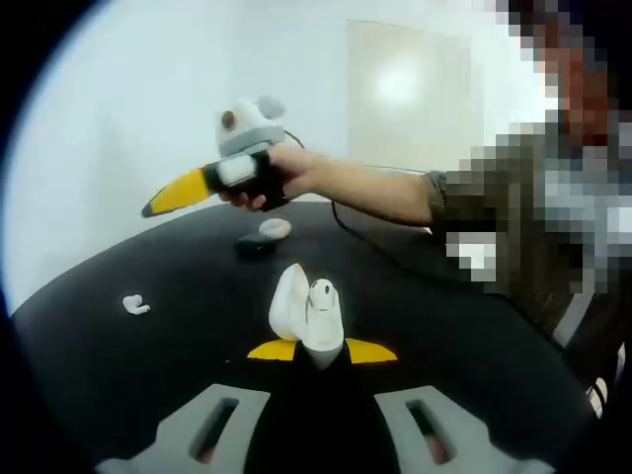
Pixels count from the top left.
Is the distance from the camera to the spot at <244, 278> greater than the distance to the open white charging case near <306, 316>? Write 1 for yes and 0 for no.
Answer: 1
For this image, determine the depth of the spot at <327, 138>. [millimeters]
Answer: 711 mm
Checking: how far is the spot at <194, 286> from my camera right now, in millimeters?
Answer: 181 mm
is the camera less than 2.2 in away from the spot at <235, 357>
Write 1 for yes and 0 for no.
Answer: 0
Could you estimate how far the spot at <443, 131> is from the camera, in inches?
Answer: 24.6 in
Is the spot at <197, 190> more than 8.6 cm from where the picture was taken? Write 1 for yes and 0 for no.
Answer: 1
